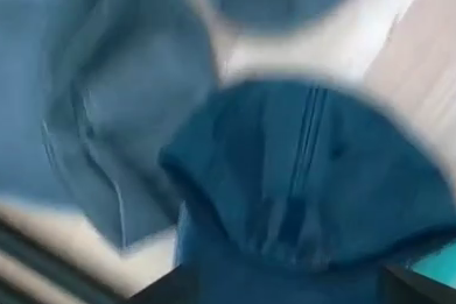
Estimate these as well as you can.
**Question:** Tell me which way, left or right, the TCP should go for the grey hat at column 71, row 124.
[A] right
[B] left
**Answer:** [B]

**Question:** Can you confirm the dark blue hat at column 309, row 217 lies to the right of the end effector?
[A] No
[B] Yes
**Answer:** [B]

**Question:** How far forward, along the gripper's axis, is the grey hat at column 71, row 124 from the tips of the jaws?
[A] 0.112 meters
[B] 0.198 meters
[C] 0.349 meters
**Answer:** [B]

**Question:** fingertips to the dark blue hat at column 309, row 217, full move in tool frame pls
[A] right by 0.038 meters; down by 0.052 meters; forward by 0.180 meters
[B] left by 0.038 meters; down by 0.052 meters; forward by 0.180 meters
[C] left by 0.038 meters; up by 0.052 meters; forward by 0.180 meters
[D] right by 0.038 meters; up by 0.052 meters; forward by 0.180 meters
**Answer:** [A]

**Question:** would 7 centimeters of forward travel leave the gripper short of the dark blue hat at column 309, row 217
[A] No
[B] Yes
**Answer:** [B]

